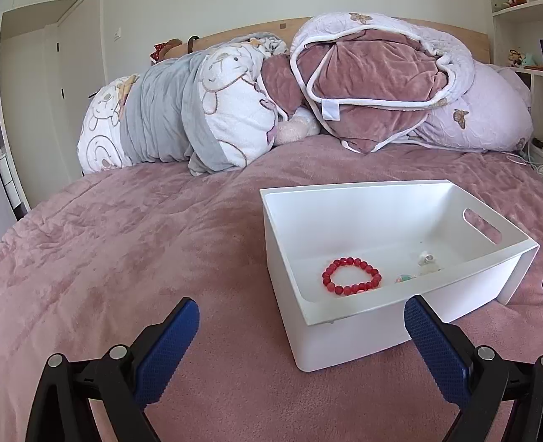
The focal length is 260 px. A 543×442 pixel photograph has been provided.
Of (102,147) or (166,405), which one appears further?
(102,147)

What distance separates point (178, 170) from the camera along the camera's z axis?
0.776m

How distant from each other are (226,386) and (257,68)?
2.520ft

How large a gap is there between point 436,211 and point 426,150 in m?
0.478

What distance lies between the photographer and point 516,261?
7.45 inches

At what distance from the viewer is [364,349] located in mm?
189

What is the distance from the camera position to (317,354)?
6.91 inches

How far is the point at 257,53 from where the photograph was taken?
67.1cm

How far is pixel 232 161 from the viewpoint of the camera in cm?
61.0

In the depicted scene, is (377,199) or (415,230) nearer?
(377,199)

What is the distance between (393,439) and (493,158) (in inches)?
33.39

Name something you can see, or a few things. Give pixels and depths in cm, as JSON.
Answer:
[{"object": "pink plush bed cover", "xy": [129, 257], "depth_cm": 35.6}, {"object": "white rectangular plastic bin", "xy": [381, 332], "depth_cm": 17.5}]

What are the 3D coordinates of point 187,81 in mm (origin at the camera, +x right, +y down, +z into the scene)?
(-262, -416, 664)

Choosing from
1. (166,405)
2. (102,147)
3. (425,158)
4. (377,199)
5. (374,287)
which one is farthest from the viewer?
(102,147)

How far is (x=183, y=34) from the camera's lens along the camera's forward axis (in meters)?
1.189

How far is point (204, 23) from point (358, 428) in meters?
1.689

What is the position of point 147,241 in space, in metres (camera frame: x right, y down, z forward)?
(-0.204, 0.032, 0.387)

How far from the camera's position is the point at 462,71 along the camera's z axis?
518 mm
